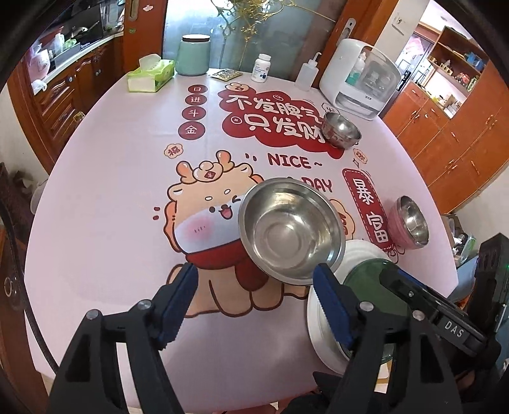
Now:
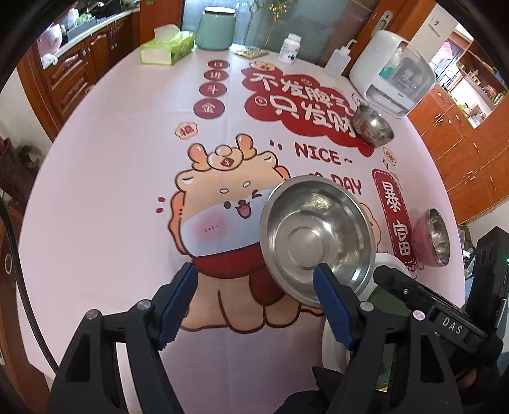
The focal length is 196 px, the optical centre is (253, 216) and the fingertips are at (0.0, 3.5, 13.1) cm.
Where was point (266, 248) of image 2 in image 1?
[247, 242]
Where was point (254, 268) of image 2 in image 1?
[239, 259]
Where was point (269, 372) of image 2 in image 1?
[262, 353]
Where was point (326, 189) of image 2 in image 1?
[295, 189]
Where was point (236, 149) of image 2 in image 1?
[216, 163]
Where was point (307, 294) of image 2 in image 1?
[290, 278]
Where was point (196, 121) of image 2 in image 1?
[181, 142]
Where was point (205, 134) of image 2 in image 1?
[190, 153]
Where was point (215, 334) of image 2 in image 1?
[209, 319]
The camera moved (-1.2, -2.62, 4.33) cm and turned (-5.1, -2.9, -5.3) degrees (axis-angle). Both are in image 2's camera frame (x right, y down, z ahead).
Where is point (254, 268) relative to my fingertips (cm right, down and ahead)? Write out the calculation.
Match in image 1: (239, 259)
Lens distortion: small
Without the rotation = (239, 259) rotated by (5.1, 2.9, 5.3) degrees = (246, 240)
Shift in y = 240 - 268 = -28 px
Pixels from centre = 240 - 216 = 24 px
Depth = (focal length × move down - pixels from centre × move ahead) / shift = (196 × (-2.62) - 24 × 4.33) / (-28) = (-513.52 - 103.92) / (-28) = -617.44 / (-28) = 22.1 cm
Right of the camera ≈ 0.2 cm
Down from the camera ≈ 6.1 cm
From the fingertips = (right, down, depth) - fingertips = (0.2, 6.1, 22.1) - (0.0, 3.5, 13.1) = (0.2, 2.6, 9.0) cm
Would the fingertips close on that exact spot? no
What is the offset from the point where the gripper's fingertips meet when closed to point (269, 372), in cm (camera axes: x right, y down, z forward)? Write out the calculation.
Match in image 1: (262, 353)
Lens distortion: too large to triangulate
Estimated depth ≈ 17.4 cm
Right of the camera ≈ 1.9 cm
Down from the camera ≈ 18.2 cm
From the fingertips = (right, down, depth) - fingertips = (1.9, 18.2, 17.4) - (0.0, 3.5, 13.1) = (1.9, 14.7, 4.3) cm
Would the fingertips close on that exact spot? no
